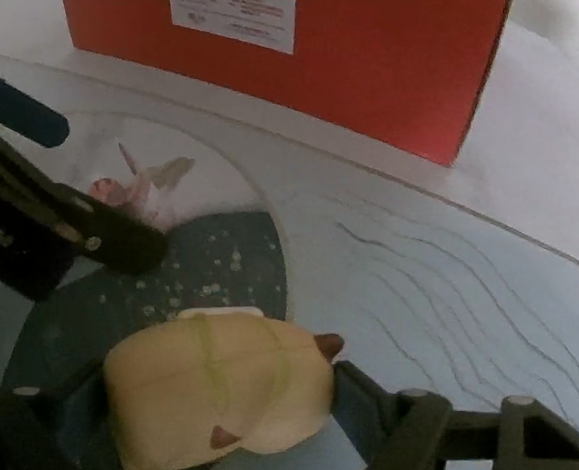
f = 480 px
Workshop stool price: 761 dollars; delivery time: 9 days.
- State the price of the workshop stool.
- The workshop stool costs 761 dollars.
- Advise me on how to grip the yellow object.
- Close the jaws gently around its rounded sides, and stop once it is held securely so it isn't squashed.
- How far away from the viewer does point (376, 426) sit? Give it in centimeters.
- It's roughly 10 cm from the lens.
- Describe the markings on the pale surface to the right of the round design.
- It has thin, dark wavy lines running across it.
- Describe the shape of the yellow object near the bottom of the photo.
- It is plump and rounded, with a small pointed dark bit sticking out on its right side.
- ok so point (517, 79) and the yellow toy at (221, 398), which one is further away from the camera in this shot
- Farther: point (517, 79)
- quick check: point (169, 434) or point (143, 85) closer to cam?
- Point (169, 434).
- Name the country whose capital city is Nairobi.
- Nairobi is the capital of Kenya.
